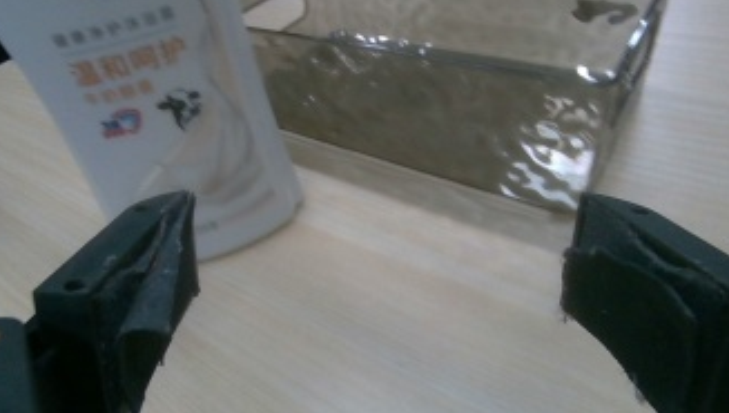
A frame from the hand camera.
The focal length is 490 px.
[INFO] tray position in the image: (487, 92)
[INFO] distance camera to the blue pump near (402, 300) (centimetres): Not found.
[INFO] the spot at pixel (125, 63) depth estimate (centimetres): 17.6
